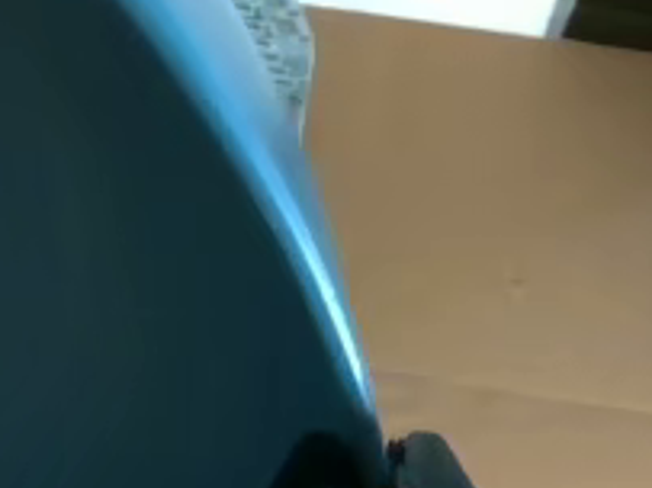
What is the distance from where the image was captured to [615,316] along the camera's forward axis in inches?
46.95

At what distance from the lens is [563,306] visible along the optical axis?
3.928ft

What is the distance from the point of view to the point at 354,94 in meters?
1.244

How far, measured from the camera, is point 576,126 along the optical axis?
122.1 centimetres

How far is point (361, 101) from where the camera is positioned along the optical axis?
1.242 meters

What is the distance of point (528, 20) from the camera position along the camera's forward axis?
3.957ft

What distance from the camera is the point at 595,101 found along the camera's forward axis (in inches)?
48.15

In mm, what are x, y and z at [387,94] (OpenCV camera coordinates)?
(74, -181, 1241)

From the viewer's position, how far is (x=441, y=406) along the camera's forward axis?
1192 millimetres

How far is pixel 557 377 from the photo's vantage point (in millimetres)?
1189
